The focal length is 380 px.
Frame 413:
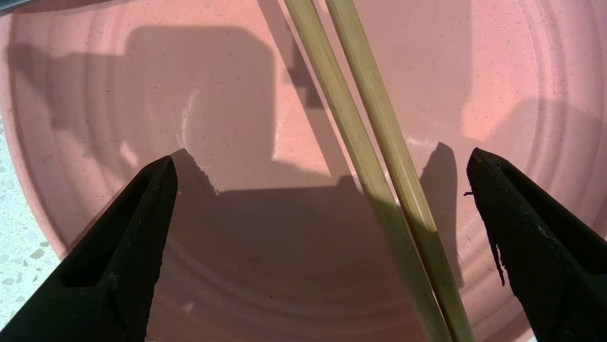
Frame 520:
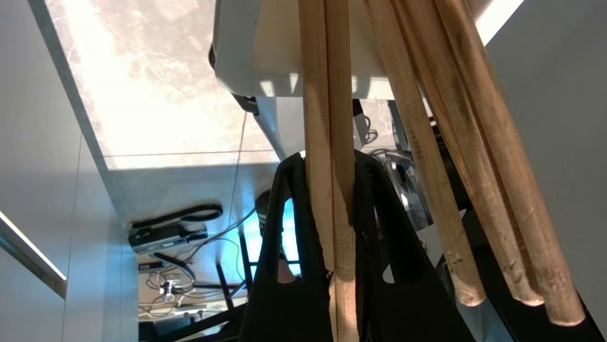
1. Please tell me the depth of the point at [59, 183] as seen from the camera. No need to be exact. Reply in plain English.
The range from the camera to the point at [59, 183] is 64 cm.
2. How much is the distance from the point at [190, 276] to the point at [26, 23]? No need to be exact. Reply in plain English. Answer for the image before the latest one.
The point at [190, 276] and the point at [26, 23] sit about 10 cm from each other.
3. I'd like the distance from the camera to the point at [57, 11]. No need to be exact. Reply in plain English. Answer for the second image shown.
The point at [57, 11] appears at a camera distance of 68 cm.
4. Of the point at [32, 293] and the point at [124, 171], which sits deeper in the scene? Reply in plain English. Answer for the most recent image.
When the point at [32, 293] and the point at [124, 171] are compared by camera distance, the farther is the point at [124, 171].
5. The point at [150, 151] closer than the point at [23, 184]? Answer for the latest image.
No.
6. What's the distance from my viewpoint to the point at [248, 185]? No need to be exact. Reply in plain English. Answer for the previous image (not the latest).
The point at [248, 185] sits 14 cm from the camera.
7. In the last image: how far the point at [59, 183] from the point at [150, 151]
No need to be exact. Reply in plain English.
The 3D distance between the point at [59, 183] and the point at [150, 151] comes to 43 cm.
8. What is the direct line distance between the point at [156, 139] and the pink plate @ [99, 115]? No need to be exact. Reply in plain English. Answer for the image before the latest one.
Going straight from the point at [156, 139] to the pink plate @ [99, 115] covers 2 cm.
